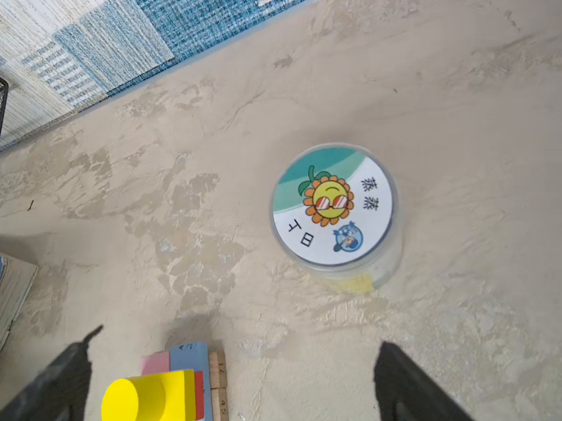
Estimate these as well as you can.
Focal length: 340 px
<question>For a straight-on approach to the yellow cylinder near (128, 407), what lateral and vertical repositioning does the gripper need first (centimetres)? No need to be exact.</question>
<answer>left: 6 cm, down: 13 cm</answer>
<question>how far ahead along the gripper direction is the yellow cylinder near (128, 407)
Report lengths in centimetres. No need to be exact.</question>
<answer>around 7 cm</answer>
<question>Looking at this frame, how far are the fingertips from the yellow jar near (333, 209) (centimetres)? No need to be exact.</question>
<answer>around 14 cm</answer>
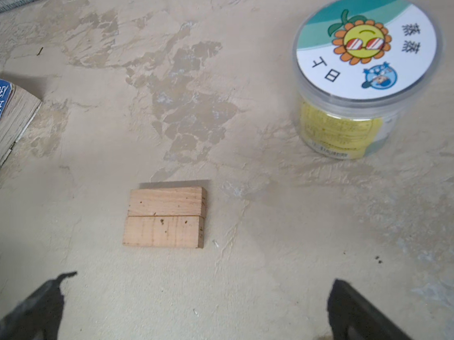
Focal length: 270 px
<question>For a straight-on approach to the yellow jar near (361, 75), what lateral and vertical repositioning does the gripper need first (centimetres)? No need to be exact.</question>
<answer>right: 10 cm, up: 5 cm</answer>
<question>how far ahead along the gripper direction is the yellow jar near (361, 75)
Report lengths in centimetres. No need to be exact.</question>
<answer>around 10 cm</answer>
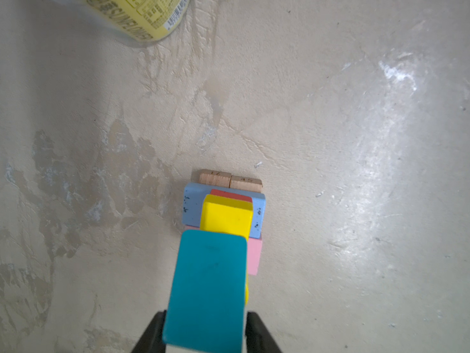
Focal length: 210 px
<question>how far ahead along the gripper direction is the plain wood slabs near (235, 180)
Report lengths in centimetres. No need to be exact.</question>
<answer>around 9 cm</answer>
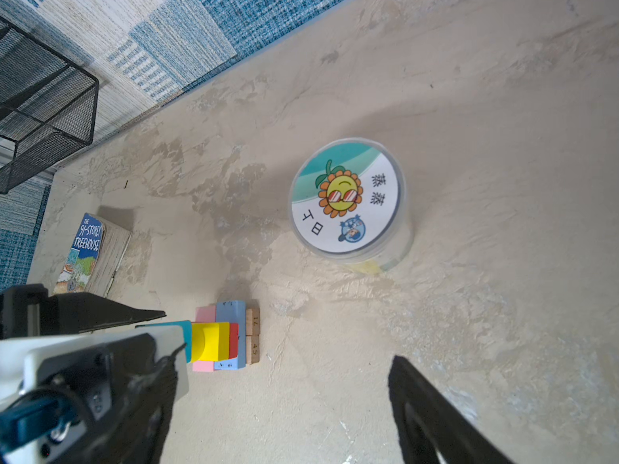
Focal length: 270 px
<question>how far ahead along the gripper direction is the printed lid near (347, 198)
Report lengths in centimetres. No need to be exact.</question>
<answer>around 11 cm</answer>
